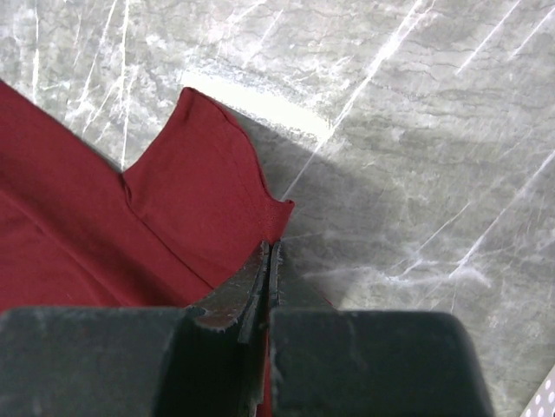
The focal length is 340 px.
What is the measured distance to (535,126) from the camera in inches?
7.42

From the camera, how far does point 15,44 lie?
0.308 meters

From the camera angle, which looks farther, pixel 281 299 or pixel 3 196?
pixel 3 196

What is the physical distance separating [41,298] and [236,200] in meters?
0.238

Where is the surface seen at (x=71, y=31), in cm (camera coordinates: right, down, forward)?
(-18.0, -14.7, 28.4)

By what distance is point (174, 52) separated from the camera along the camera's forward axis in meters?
0.255

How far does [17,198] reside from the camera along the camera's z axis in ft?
1.020

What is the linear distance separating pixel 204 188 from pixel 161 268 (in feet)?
0.256

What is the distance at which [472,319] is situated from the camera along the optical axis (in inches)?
8.48

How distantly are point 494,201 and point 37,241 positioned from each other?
0.380 meters

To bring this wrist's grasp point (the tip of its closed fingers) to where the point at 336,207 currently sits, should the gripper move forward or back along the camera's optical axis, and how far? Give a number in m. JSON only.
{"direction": "forward", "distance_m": 0.084}

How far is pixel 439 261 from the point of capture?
8.52 inches

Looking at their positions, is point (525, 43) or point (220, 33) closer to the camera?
point (525, 43)

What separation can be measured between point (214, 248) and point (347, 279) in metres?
0.101

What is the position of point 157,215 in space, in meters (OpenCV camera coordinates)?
(-0.103, 0.007, 0.275)

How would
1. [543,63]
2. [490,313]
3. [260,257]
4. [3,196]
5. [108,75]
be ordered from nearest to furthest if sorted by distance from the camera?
[260,257] < [543,63] < [490,313] < [108,75] < [3,196]

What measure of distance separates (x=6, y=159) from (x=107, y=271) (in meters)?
0.153

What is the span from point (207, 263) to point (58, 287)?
169mm

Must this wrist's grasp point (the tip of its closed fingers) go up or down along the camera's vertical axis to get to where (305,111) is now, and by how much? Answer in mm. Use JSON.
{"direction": "up", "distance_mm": 82}

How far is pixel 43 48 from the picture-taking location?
0.297 m

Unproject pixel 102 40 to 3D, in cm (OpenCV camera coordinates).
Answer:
(-14.8, -13.5, 27.5)

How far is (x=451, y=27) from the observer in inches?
7.64

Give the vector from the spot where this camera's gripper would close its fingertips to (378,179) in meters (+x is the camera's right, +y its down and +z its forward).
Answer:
(0.066, -0.036, 0.072)

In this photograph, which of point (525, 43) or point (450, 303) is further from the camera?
point (450, 303)

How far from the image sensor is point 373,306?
23.5cm

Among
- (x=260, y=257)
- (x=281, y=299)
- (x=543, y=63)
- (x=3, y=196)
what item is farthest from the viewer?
(x=3, y=196)

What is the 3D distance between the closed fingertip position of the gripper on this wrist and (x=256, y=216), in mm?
100
